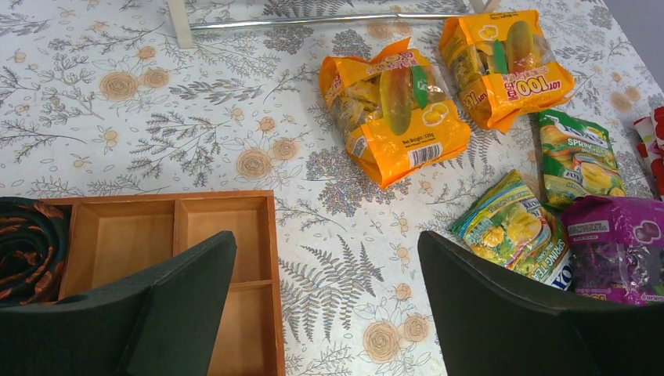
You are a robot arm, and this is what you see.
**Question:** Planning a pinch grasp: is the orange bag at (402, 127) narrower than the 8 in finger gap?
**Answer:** Yes.

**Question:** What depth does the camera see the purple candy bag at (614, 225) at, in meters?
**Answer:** Around 0.364 m.

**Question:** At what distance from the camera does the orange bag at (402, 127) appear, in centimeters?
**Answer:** Around 37.3 cm.

